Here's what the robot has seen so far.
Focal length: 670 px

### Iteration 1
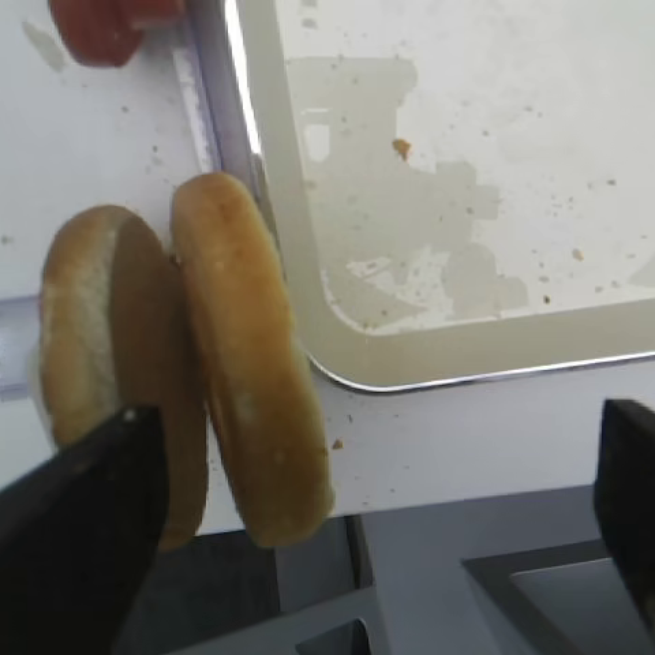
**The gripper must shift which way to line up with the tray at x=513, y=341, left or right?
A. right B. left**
A. right


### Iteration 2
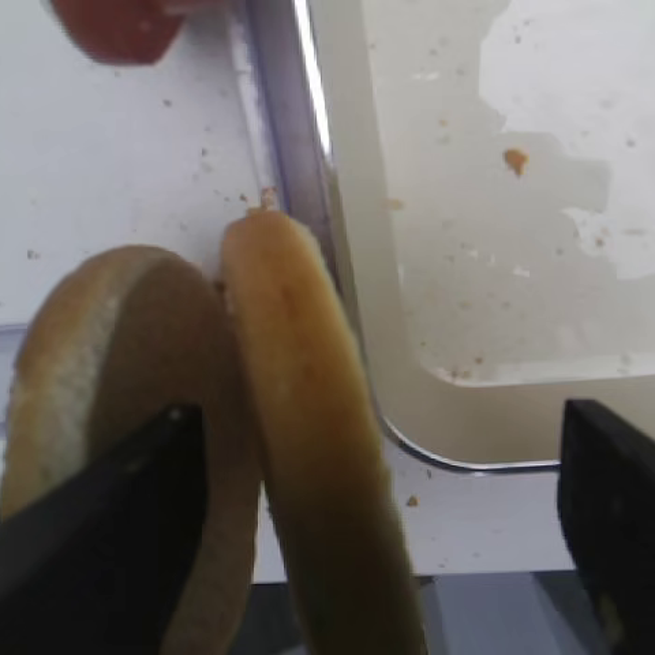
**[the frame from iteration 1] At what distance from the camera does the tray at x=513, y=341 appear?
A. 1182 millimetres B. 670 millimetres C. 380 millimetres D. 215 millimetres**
D. 215 millimetres


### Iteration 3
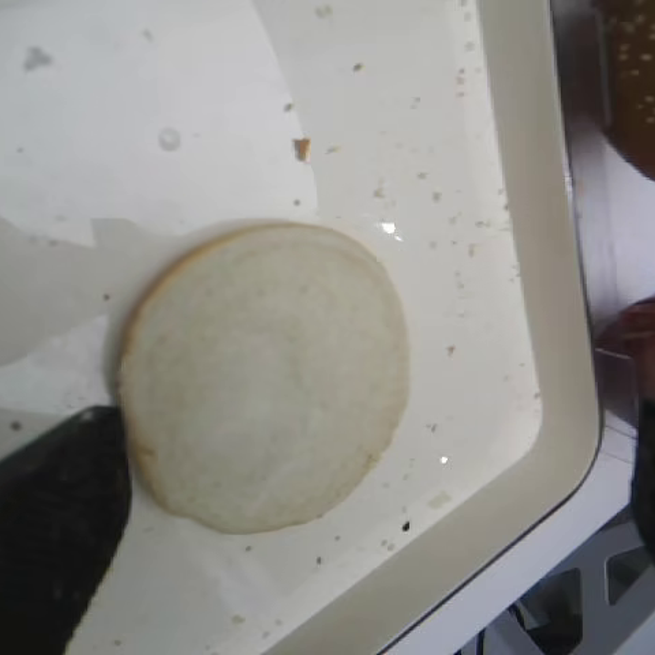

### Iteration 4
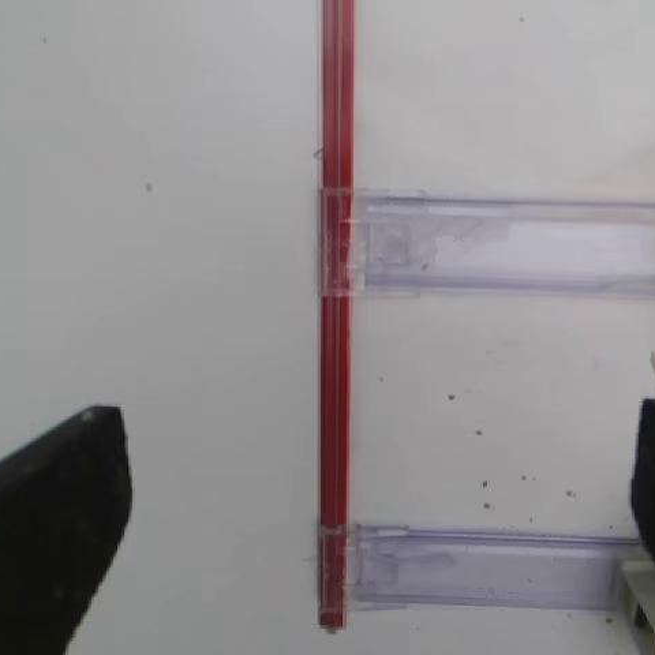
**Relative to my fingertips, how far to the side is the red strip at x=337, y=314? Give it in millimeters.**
left: 15 millimetres

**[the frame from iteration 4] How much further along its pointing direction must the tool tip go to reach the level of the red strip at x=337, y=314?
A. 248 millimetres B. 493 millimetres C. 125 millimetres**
C. 125 millimetres

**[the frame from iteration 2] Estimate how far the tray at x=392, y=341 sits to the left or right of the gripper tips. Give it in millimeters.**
right: 3 millimetres

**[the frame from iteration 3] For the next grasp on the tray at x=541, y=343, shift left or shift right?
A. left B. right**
B. right

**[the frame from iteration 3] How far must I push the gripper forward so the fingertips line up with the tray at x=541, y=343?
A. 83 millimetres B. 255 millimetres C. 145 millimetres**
C. 145 millimetres

